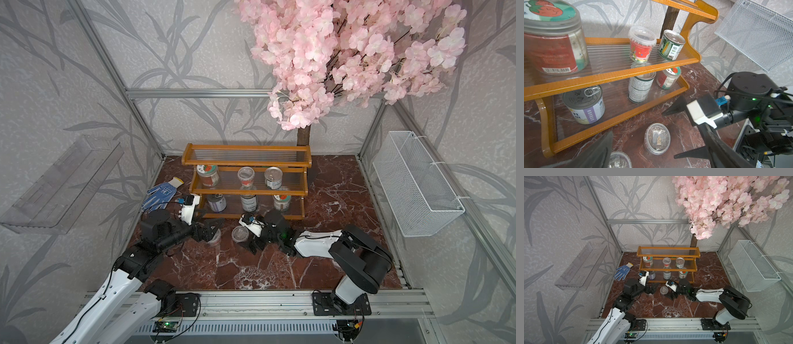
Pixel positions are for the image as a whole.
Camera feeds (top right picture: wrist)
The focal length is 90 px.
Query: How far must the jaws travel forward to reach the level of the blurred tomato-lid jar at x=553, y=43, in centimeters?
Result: 7.8cm.
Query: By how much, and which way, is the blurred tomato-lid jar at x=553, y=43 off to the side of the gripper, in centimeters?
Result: 14.6cm to the left.
